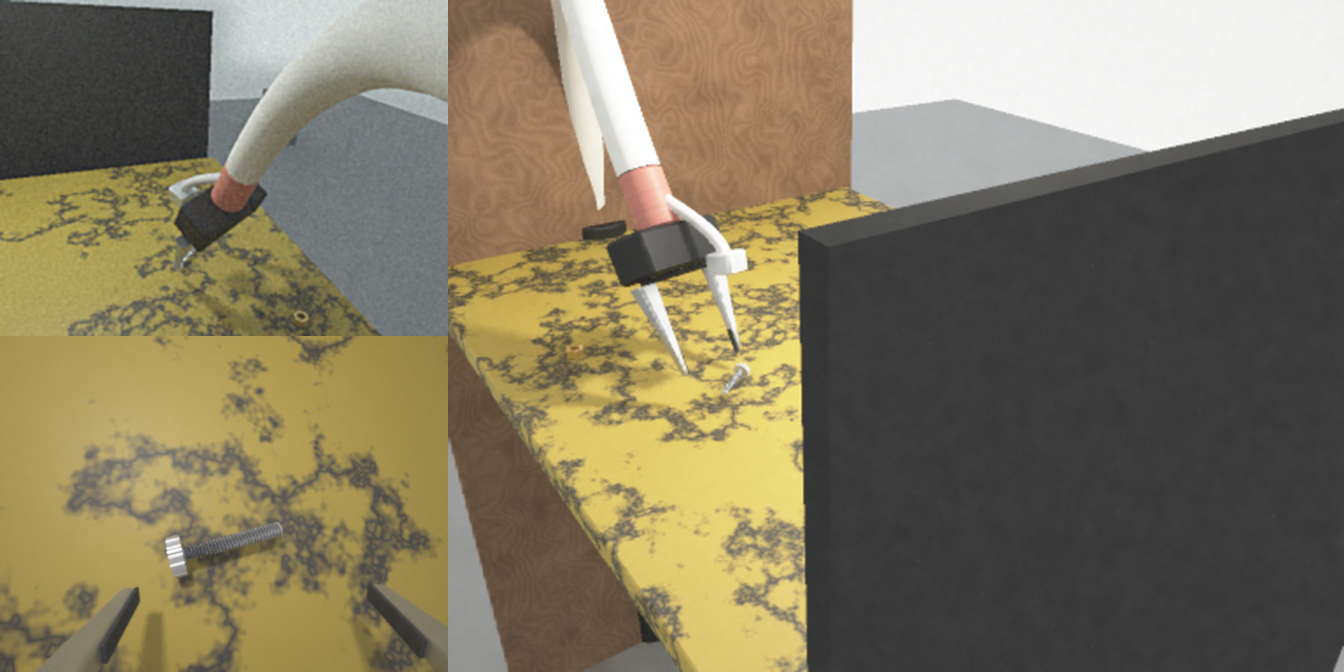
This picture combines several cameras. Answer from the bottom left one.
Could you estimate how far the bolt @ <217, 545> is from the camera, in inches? Around 4.7 inches.
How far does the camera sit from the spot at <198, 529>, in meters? Around 0.134 meters.
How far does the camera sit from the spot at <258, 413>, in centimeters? Around 15.5 centimeters.
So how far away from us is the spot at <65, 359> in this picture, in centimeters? Around 14.7 centimeters.
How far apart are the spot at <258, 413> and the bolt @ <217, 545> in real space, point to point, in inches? Around 3.4 inches.
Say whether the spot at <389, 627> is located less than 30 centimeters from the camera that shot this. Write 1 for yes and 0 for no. 1
